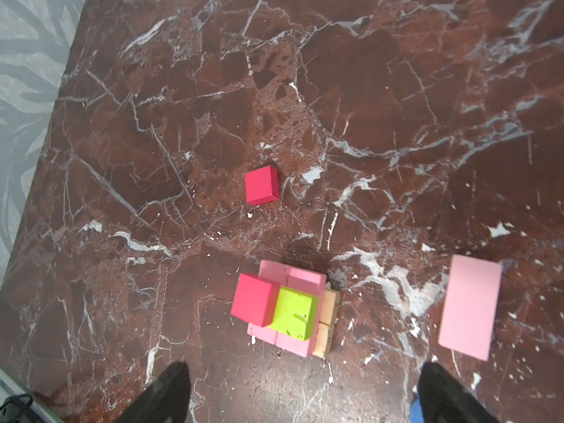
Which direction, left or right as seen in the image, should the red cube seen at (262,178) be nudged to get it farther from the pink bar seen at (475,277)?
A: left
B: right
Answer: A
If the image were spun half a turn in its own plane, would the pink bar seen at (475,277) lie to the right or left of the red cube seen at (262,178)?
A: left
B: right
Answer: A
